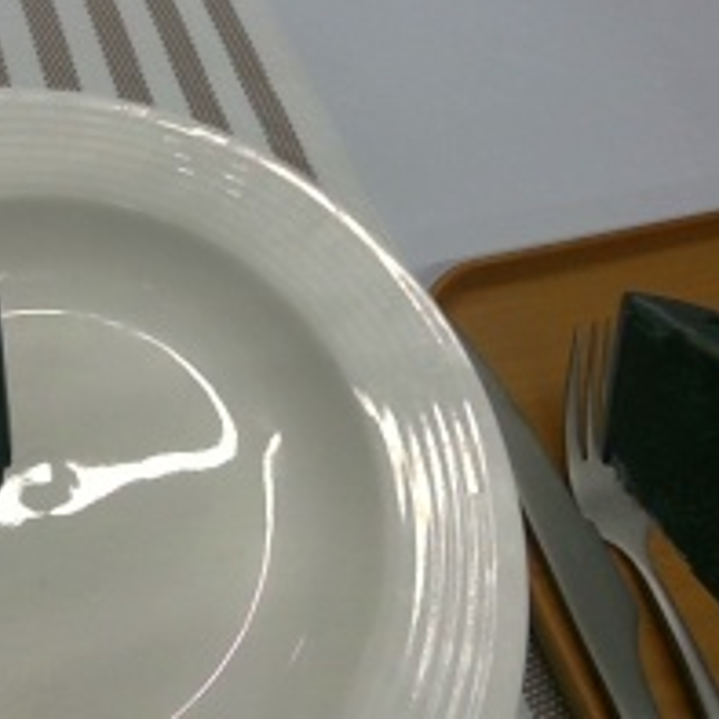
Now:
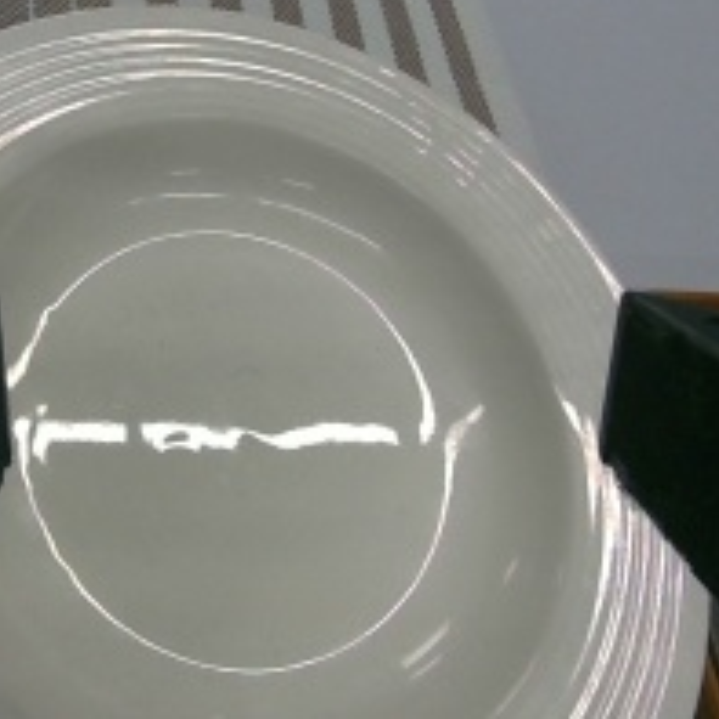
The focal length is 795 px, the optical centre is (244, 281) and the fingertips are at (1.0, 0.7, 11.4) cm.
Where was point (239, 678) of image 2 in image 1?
out of view
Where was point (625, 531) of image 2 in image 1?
[437, 531]
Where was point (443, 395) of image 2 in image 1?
[249, 423]
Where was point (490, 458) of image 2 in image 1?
[303, 476]
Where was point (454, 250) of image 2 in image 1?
[236, 274]
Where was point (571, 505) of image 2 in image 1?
[383, 512]
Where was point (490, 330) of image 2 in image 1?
[286, 347]
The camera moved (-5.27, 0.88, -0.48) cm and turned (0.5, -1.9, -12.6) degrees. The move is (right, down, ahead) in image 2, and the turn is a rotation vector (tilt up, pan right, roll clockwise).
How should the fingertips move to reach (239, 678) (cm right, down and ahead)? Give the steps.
In image 1: out of view, so can't triangulate
Depth ≈ 16.3 cm
Right of the camera = (x − centre x) × depth ÷ focal length = (239 − 244) × 16.3 ÷ 795 = -0.1 cm
Down from the camera = (y − centre y) × depth ÷ focal length = (678 − 281) × 16.3 ÷ 795 = 8.1 cm
Offset = (right, down, depth) − fingertips = (-0.1, 8.1, 16.3) − (1.0, 0.7, 11.4) = (-1.1, 7.4, 4.9) cm
Would the fingertips close on that exact spot? no
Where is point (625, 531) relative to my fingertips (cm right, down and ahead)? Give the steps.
In image 1: (437, 531)
Lens distortion: small
With the camera's turn undone = (437, 531) rotated by (-0.5, 1.9, 12.6) degrees = (405, 580)
Shift in x = 405 − 625 = -220 px
Pixels from centre = 405 − 244 = 161 px
Depth = (focal length × move right − pixels from centre × move ahead) ÷ shift = (795 × (-5.27) − 161 × (-0.48)) ÷ (-220) = (-4189.65 − (-77.28)) ÷ (-220) = -4112.37 ÷ (-220) = 18.7 cm
Right of the camera = (x − centre x) × depth ÷ focal length = (625 − 244) × 18.7 ÷ 795 = 9.0 cm
Down from the camera = (y − centre y) × depth ÷ focal length = (531 − 281) × 18.7 ÷ 795 = 5.9 cm
Offset = (right, down, depth) − fingertips = (9.0, 5.9, 18.7) − (1.0, 0.7, 11.4) = (8.0, 5.2, 7.3) cm
Would the fingertips close on that exact spot? no
